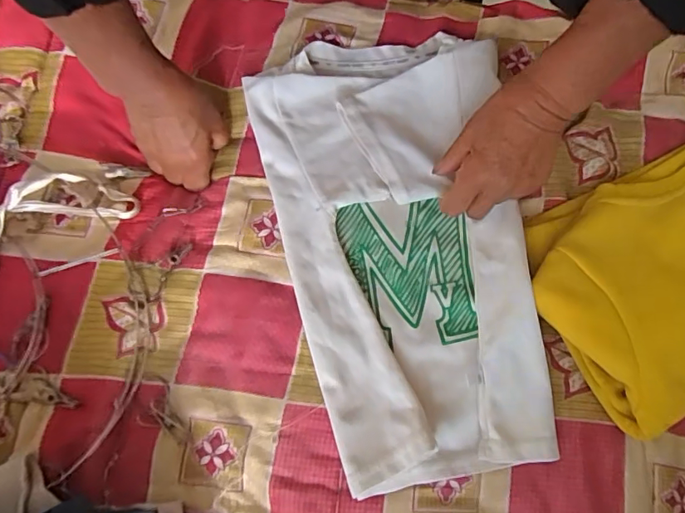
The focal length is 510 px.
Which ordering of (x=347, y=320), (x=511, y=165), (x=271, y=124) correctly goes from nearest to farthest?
(x=511, y=165) → (x=347, y=320) → (x=271, y=124)

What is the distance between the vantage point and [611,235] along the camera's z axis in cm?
43.3

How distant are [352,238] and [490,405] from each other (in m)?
0.196

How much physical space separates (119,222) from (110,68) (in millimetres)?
154

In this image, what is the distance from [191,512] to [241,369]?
12.0cm

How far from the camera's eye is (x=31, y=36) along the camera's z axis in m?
0.570

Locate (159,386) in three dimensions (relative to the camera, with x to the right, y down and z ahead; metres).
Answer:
(-0.160, 0.117, 0.480)

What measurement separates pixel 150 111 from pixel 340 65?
7.42 inches

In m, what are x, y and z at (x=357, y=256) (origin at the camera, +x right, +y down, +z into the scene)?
(0.017, 0.000, 0.480)

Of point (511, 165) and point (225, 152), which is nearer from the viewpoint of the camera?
point (511, 165)

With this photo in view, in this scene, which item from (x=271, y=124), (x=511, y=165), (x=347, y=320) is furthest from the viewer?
(x=271, y=124)

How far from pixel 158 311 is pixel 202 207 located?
0.107 m

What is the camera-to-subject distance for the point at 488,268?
1.456ft

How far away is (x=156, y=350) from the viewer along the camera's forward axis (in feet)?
1.578

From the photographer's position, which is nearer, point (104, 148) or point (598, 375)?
point (598, 375)

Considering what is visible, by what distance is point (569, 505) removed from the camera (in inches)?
16.02

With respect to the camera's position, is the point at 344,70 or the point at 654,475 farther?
the point at 344,70

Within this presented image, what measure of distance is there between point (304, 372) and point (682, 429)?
33.8 cm

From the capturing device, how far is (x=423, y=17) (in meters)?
0.540

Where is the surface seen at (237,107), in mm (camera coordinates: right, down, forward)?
(-104, -154, 542)

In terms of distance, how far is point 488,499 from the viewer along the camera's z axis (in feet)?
1.368

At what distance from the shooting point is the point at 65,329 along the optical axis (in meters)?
0.490

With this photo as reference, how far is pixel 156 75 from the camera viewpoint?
0.431 meters
